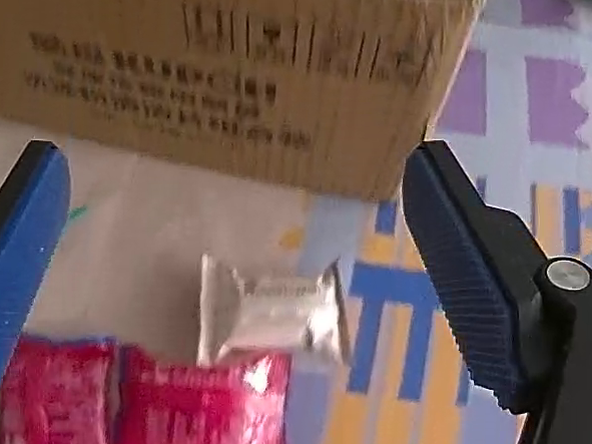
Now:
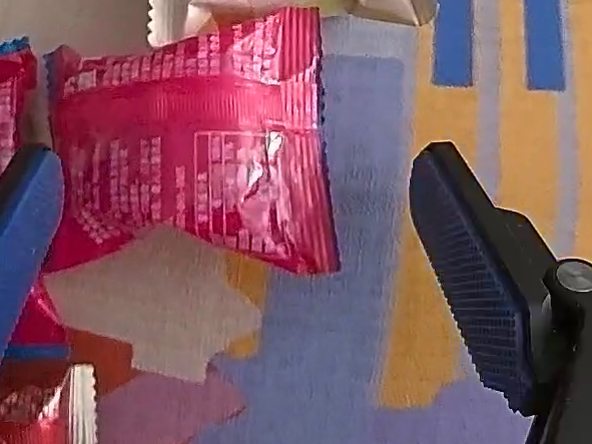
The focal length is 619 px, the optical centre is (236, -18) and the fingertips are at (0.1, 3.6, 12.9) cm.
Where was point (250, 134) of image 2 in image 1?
[247, 411]
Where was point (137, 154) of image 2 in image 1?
[183, 415]
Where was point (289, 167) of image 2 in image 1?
[266, 430]
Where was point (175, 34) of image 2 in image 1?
[212, 360]
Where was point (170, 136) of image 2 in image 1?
[203, 408]
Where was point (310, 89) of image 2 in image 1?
[281, 394]
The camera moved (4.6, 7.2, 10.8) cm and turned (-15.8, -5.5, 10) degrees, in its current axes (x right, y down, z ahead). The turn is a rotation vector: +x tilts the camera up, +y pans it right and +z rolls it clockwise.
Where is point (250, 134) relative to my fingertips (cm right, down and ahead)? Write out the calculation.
In image 1: (247, 411)
Lens distortion: too large to triangulate
Depth by eye ≈ 11.8 cm
Right of the camera = (x − centre x) × depth / focal length = (250 − 236) × 11.8 / 619 = 0.3 cm
Down from the camera = (y − centre y) × depth / focal length = (134 − (-18)) × 11.8 / 619 = 2.9 cm
Offset = (right, down, depth) − fingertips = (0.3, 2.9, 11.8) − (0.1, 3.6, 12.9) = (0.2, -0.7, -1.1) cm
Between the fingers? yes
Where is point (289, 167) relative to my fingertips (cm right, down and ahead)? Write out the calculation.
In image 1: (266, 430)
Lens distortion: too large to triangulate
Depth by eye ≈ 11.7 cm
Right of the camera = (x − centre x) × depth / focal length = (289 − 236) × 11.7 / 619 = 1.0 cm
Down from the camera = (y − centre y) × depth / focal length = (167 − (-18)) × 11.7 / 619 = 3.5 cm
Offset = (right, down, depth) − fingertips = (1.0, 3.5, 11.7) − (0.1, 3.6, 12.9) = (0.9, -0.1, -1.2) cm
Between the fingers? yes
